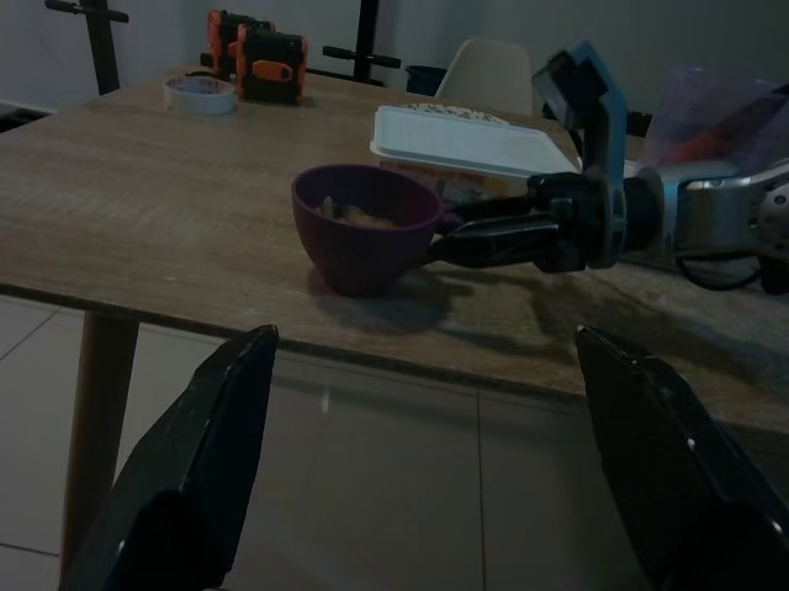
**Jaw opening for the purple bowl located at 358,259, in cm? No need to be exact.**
about 8 cm

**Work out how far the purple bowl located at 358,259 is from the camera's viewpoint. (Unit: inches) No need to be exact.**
about 12 in

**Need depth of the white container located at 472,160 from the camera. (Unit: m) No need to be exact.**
about 0.44 m

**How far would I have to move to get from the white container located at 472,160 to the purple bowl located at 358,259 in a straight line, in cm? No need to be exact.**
about 19 cm

